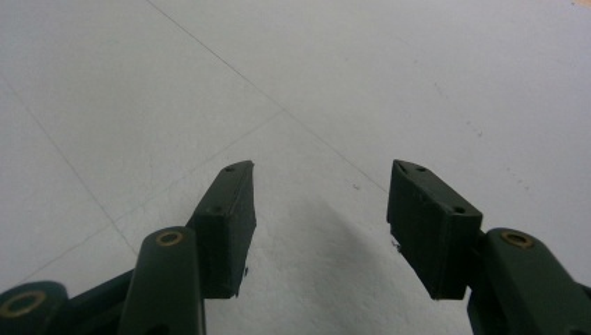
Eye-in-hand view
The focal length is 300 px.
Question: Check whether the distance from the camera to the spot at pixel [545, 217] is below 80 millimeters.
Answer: no

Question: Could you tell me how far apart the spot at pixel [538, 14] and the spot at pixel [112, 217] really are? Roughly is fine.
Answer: Around 344 millimeters.

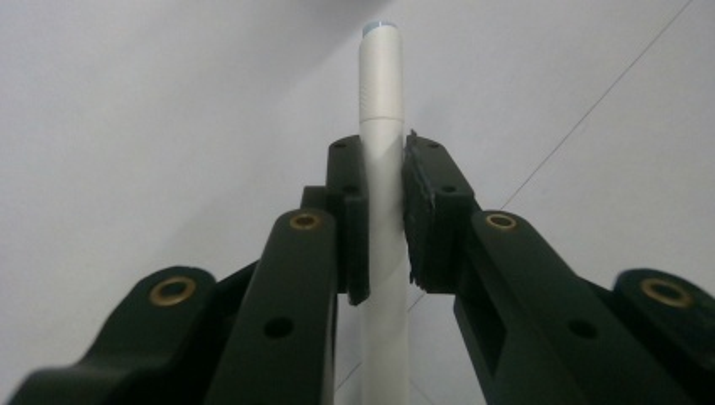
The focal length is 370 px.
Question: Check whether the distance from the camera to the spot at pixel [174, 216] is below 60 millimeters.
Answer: no

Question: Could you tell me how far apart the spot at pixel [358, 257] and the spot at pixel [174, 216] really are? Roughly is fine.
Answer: Around 94 millimeters.

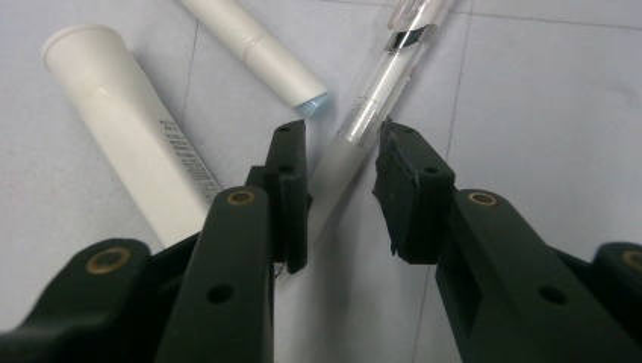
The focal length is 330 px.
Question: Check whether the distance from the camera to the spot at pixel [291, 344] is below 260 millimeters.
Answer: yes

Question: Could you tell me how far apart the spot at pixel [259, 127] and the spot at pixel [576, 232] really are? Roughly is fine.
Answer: Around 108 millimeters.

